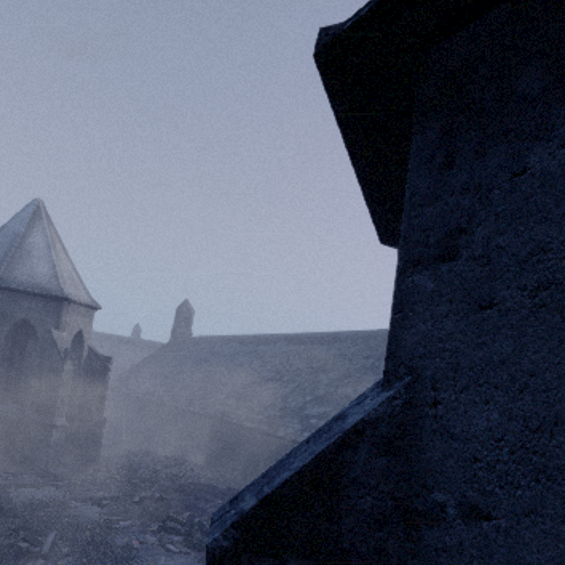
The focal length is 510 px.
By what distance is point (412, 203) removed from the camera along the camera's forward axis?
135 inches

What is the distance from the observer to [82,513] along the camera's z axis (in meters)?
15.8

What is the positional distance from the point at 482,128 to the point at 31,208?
24848 millimetres

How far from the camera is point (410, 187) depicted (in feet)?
11.4

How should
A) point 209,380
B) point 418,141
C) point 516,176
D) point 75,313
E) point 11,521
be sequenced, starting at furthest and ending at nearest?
point 209,380 → point 75,313 → point 11,521 → point 418,141 → point 516,176

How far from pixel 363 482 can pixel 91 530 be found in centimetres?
1362

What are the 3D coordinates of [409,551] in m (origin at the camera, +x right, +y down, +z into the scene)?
(0.72, 1.53, 2.71)

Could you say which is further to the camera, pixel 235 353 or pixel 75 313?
pixel 235 353

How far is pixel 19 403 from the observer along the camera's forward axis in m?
21.1

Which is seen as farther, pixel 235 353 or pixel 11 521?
pixel 235 353

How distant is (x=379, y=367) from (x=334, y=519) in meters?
22.2

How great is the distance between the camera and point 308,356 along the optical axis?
30833 millimetres

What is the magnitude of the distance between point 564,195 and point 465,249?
580 millimetres

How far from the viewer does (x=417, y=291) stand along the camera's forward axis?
3182 mm

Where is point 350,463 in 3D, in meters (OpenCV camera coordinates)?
(0.39, 1.06, 2.83)

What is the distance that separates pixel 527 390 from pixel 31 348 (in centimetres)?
2257

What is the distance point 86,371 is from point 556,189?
2451cm

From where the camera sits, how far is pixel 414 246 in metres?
3.31

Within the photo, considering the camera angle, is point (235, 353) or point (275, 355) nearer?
point (275, 355)

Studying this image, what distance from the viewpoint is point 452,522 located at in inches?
99.9

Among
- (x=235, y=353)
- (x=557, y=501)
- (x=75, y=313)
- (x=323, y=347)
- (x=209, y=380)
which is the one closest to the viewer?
(x=557, y=501)

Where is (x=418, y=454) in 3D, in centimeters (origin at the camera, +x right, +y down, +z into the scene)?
(79, 100, 284)

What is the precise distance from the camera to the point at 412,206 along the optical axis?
134 inches
